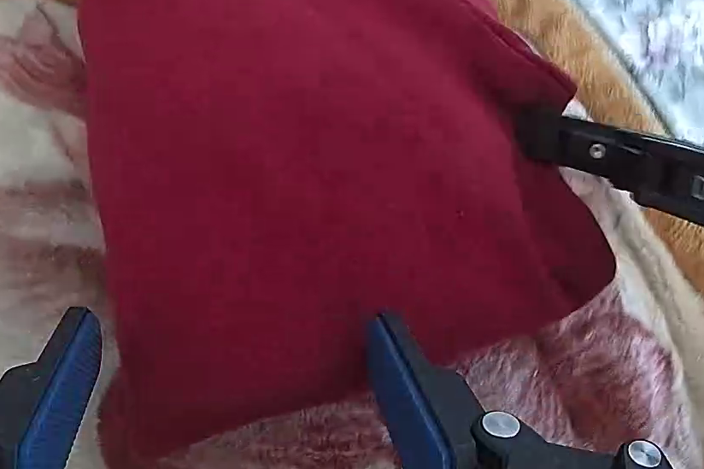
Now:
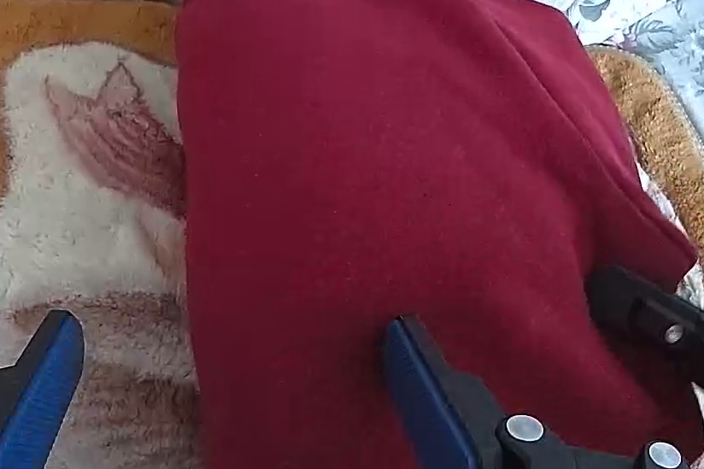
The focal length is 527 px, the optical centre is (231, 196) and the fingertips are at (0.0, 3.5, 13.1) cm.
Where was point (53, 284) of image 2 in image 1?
out of view
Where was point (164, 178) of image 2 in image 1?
[74, 91]
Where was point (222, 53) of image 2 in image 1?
out of view
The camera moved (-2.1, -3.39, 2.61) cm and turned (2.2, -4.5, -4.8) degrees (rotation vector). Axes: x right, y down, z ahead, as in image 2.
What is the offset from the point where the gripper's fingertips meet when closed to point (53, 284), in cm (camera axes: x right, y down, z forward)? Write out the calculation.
Match in image 1: out of view, so can't triangulate
Depth by eye ≈ 15.6 cm
Right of the camera ≈ -5.5 cm
Down from the camera ≈ 2.7 cm
From the fingertips = (right, down, depth) − fingertips = (-5.5, 2.7, 15.6) − (0.0, 3.5, 13.1) = (-5.5, -0.8, 2.5) cm
Between the fingers? no
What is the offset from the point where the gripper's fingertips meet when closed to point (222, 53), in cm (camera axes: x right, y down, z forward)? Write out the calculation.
Match in image 1: out of view, so can't triangulate
Depth by eye ≈ 15.5 cm
Right of the camera = (x − centre x) × depth ÷ focal length = (222 − 231) × 15.5 ÷ 527 = -0.3 cm
Down from the camera = (y − centre y) × depth ÷ focal length = (53 − 196) × 15.5 ÷ 527 = -4.2 cm
From the fingertips = (right, down, depth) − fingertips = (-0.3, -4.2, 15.5) − (0.0, 3.5, 13.1) = (-0.3, -7.7, 2.4) cm
Between the fingers? no
